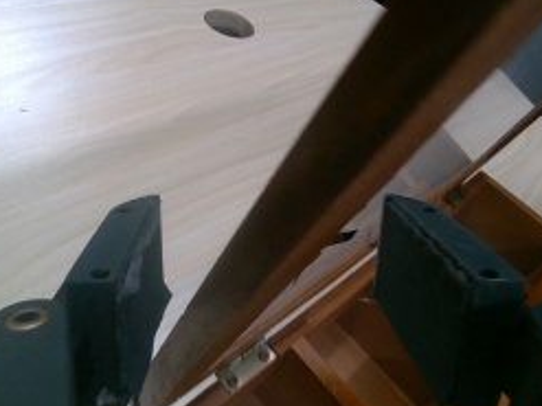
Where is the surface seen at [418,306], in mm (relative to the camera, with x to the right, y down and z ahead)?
(25, 18, 85)

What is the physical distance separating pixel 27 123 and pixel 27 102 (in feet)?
0.069

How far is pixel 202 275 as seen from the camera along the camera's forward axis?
25.1 cm

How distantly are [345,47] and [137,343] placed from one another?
464mm

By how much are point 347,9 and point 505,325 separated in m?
0.548

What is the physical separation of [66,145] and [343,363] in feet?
0.656

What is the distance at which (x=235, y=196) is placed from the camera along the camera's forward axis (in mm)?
299

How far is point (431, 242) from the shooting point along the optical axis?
0.271 ft

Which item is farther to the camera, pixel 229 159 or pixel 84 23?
pixel 84 23

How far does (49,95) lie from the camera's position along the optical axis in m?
0.302

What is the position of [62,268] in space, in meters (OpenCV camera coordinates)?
(-0.103, 0.032, 0.225)

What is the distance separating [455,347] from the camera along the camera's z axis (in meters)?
0.074

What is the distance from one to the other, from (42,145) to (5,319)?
236mm

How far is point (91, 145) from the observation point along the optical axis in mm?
285

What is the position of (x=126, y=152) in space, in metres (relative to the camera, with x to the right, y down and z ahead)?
(-0.091, -0.032, 0.291)

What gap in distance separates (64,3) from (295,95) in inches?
8.10

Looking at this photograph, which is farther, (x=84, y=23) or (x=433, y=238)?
(x=84, y=23)

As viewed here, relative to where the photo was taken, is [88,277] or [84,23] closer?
[88,277]

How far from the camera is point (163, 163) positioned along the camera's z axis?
0.297 metres

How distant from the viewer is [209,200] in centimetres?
28.9

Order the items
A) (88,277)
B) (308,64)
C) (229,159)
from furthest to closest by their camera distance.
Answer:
(308,64) → (229,159) → (88,277)

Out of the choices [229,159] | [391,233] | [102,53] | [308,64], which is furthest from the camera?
[308,64]

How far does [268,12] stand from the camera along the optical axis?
49.1 centimetres
